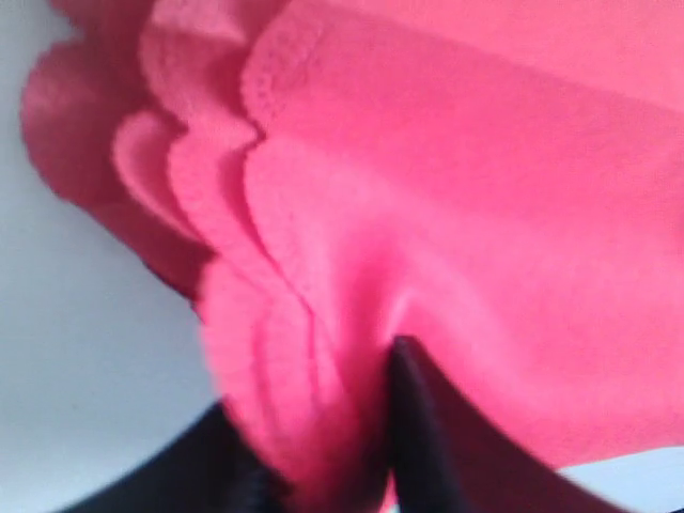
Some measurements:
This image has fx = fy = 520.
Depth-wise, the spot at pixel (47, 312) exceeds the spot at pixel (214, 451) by 45 mm.
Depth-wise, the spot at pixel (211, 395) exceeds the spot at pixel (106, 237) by 23 mm.
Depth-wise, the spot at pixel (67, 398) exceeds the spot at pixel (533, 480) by 59 mm.
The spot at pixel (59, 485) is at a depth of 131 mm.
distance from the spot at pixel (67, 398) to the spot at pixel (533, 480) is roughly 106 mm
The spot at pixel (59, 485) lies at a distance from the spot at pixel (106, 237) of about 65 mm.
